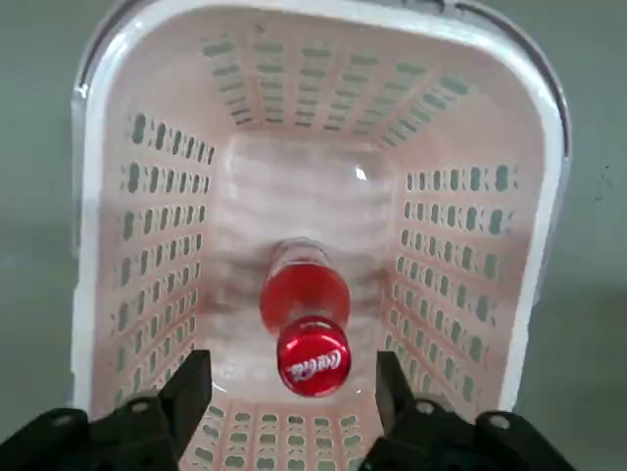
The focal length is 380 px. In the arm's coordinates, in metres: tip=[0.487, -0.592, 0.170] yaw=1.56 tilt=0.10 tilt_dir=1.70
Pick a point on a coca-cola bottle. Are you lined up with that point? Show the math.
Coca-cola bottle: pixel (311, 355)
Where the gripper would land: (295, 364)
Offset right in the image: about 0.006 m
Offset up in the image: about 0.010 m
Image right, in the arm's axes = (cos(yaw), sin(yaw)) = (cos(1.56), sin(1.56)) = (0.011, 1.000)
Image up, in the arm's axes = (-sin(yaw), cos(yaw)) = (-1.000, 0.011)
Move = offset right * image right + offset up * image up = 0.006 * (0.011, 1.000) + 0.010 * (-1.000, 0.011) = (-0.010, 0.006) m
New position = tip + move = (0.487, -0.592) + (-0.010, 0.006) = (0.477, -0.586) m
Distance to move = sqrt((-0.010)^2 + 0.006^2) = 0.012 m
Lined up (within 0.02 m)? 0.012 < 0.02, so yes
